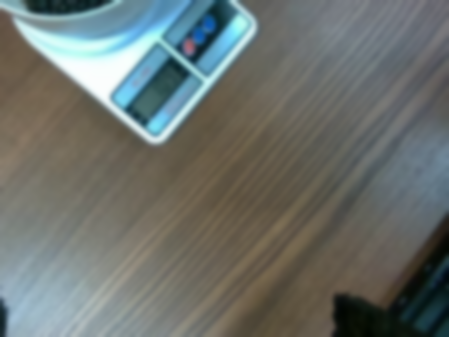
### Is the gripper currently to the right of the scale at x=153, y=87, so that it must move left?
yep

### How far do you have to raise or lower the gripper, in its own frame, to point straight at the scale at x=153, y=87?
up: 12 millimetres

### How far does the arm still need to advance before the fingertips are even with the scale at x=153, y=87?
254 millimetres

